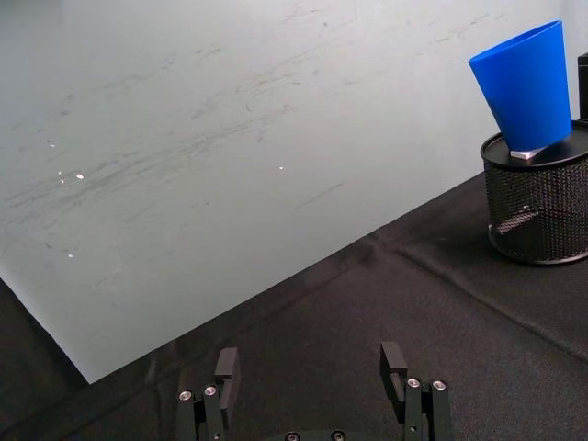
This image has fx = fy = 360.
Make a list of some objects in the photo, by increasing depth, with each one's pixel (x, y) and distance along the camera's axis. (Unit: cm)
1. black plastic part: [440, 427], 12.7 cm
2. black plastic part: [412, 417], 13.2 cm
3. black plastic part: [214, 423], 13.5 cm
4. black plastic part: [393, 367], 15.8 cm
5. blue plastic cup: [522, 79], 25.8 cm
6. black cloth: [508, 339], 26.1 cm
7. black mesh pen holder: [537, 205], 28.5 cm
8. black plastic part: [494, 152], 31.3 cm
9. black cloth: [35, 374], 56.1 cm

